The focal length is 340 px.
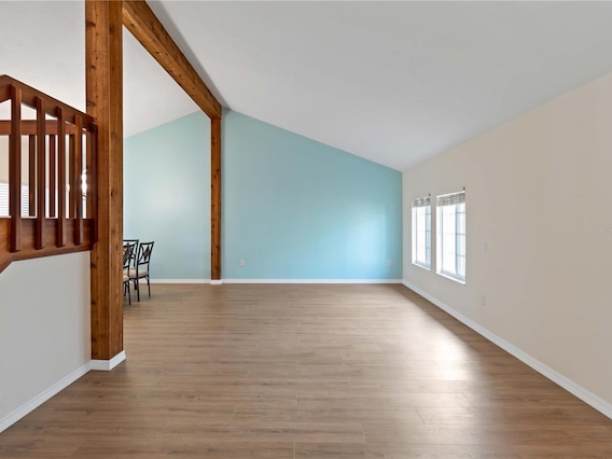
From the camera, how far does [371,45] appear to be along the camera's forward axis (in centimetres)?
285

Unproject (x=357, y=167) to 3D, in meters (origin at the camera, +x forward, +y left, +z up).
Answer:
(6.78, -1.02, 1.24)

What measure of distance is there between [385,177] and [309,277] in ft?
8.27

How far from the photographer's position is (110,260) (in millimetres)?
2714

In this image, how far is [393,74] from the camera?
318cm

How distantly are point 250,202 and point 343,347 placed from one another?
4.14 meters

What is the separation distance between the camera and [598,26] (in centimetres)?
187

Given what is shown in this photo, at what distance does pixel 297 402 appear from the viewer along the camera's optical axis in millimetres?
2244

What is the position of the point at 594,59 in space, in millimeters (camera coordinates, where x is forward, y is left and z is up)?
(2102, -1760, 1038)

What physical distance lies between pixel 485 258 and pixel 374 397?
6.96 feet

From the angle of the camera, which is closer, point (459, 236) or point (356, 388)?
point (356, 388)

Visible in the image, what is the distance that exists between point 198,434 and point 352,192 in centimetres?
548

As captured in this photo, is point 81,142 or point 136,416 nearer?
point 136,416

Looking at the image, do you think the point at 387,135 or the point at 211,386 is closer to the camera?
the point at 211,386

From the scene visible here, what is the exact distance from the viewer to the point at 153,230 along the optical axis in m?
6.69

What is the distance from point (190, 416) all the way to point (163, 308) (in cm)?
289

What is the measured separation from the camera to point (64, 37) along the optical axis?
135 inches

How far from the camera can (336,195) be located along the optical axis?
6.78 m

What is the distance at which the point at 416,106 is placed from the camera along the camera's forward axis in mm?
3644

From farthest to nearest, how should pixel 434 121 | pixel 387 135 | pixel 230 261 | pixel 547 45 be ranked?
1. pixel 230 261
2. pixel 387 135
3. pixel 434 121
4. pixel 547 45

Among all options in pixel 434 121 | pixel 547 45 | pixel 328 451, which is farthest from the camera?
pixel 434 121

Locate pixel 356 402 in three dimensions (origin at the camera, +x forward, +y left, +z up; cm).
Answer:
(225, -33, -115)

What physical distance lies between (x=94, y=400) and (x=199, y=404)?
0.73m
